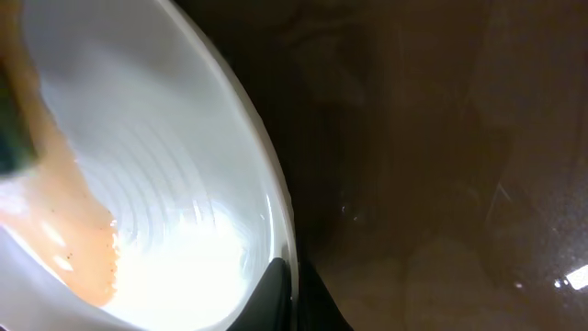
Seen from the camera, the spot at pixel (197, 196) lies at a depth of 10.2 cm.
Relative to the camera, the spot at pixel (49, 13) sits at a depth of 9.3 cm.
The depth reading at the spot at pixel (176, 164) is 10.0 cm.
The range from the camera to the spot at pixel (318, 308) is 6.3 cm.
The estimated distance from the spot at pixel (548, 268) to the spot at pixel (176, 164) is 11.4 cm.
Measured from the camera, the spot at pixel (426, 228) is 8.5 cm away.
